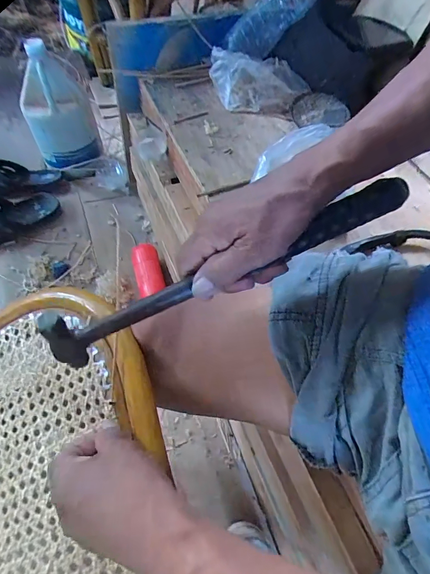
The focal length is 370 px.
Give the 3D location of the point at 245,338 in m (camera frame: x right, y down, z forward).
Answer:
(0.027, 0.047, 0.331)

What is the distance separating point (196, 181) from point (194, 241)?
12.43 inches

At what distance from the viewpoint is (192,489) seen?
1.883 feet

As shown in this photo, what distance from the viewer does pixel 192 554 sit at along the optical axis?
18.9cm

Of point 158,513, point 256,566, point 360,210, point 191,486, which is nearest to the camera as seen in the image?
point 256,566

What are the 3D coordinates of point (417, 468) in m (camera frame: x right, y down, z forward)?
(0.139, 0.125, 0.251)

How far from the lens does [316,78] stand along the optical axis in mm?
655

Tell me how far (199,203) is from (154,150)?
14.1cm

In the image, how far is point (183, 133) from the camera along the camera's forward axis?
59.4 centimetres

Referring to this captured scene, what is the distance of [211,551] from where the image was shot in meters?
0.19

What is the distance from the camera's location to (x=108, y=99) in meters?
1.12

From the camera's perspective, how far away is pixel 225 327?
335 millimetres

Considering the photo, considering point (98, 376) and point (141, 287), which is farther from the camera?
point (141, 287)

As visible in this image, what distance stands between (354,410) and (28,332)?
32.4 centimetres

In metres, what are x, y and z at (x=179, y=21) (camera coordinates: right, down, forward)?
(-0.059, -0.448, 0.619)

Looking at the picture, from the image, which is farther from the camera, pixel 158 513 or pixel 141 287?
pixel 141 287

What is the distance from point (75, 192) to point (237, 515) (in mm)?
771

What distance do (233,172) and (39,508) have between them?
47.3 cm

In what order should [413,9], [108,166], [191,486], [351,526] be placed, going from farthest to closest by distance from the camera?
[108,166] → [413,9] → [191,486] → [351,526]

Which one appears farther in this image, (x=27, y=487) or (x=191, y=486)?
(x=191, y=486)

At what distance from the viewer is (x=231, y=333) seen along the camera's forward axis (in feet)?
1.09

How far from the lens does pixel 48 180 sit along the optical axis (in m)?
0.89

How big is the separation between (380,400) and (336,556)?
0.701 ft
